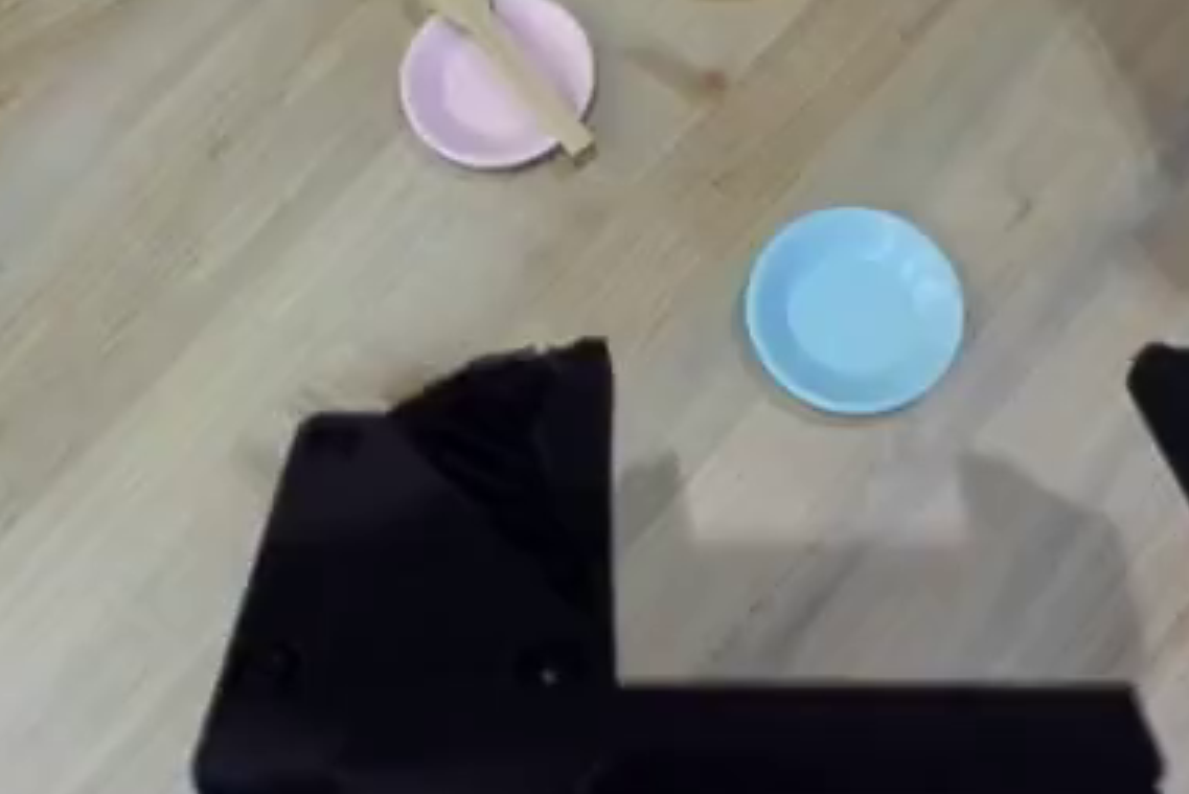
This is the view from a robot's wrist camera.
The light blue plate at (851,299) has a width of 8 centimeters.
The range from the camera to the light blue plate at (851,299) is 43 centimeters.
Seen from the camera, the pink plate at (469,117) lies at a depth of 47 centimeters.
